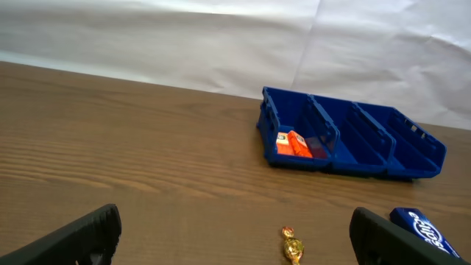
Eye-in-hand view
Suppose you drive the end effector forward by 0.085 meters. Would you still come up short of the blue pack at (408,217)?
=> Yes.
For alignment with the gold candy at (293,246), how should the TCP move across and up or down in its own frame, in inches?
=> 2.5 inches to the right and 6.2 inches down.
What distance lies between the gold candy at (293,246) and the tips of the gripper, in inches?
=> Approximately 8.0 inches.
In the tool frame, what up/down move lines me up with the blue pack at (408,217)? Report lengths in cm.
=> 17.1 centimeters down.
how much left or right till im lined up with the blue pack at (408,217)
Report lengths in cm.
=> 23.0 centimeters to the right.
